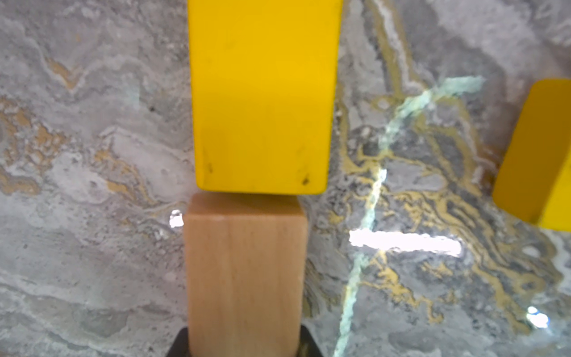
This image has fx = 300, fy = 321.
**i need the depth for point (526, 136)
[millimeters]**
About 79 millimetres.

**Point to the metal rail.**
Not in frame.

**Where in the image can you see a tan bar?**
(245, 269)

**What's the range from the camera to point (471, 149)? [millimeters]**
About 84 millimetres.

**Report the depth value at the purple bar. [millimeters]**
Not in the image.

